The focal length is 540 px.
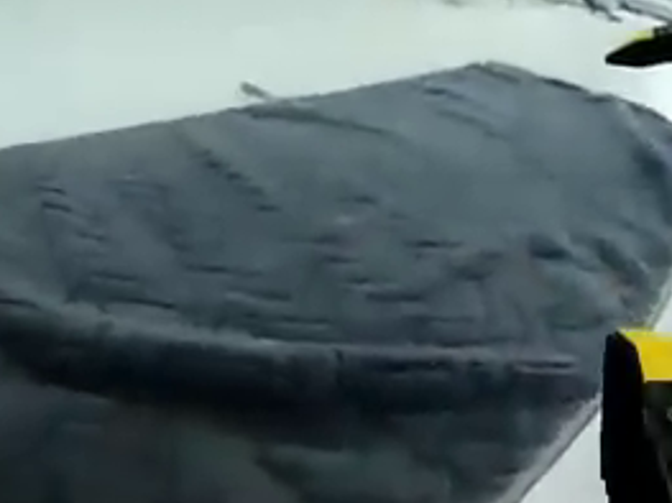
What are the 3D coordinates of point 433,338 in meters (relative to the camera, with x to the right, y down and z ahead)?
(0.040, 0.037, 0.220)

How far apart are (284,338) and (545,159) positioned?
0.870ft

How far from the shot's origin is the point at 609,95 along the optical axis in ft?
1.82

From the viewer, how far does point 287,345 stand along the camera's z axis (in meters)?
0.21

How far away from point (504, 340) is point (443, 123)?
0.25m

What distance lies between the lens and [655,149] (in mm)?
409

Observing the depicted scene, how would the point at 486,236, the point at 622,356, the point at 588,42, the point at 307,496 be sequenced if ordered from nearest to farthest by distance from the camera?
the point at 622,356 < the point at 307,496 < the point at 486,236 < the point at 588,42

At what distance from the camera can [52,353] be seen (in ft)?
0.58

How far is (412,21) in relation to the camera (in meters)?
0.86

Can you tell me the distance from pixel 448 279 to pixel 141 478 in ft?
0.53

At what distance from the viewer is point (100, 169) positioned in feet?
0.99

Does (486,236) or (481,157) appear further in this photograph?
(481,157)

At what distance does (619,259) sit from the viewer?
279 millimetres

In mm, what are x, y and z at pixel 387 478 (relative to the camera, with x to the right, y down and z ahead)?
(17, 74, 163)

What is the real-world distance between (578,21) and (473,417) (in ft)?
4.16

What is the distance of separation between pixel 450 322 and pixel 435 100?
303 mm

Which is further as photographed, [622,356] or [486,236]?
[486,236]

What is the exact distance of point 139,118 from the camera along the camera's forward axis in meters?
0.38

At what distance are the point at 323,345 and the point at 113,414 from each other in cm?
8.2

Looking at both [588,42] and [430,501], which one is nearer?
[430,501]

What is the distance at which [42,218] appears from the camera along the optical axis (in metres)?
0.25

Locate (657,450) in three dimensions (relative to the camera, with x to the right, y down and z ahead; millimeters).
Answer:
(55, 38, 78)

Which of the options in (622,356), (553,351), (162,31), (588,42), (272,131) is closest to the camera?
(622,356)
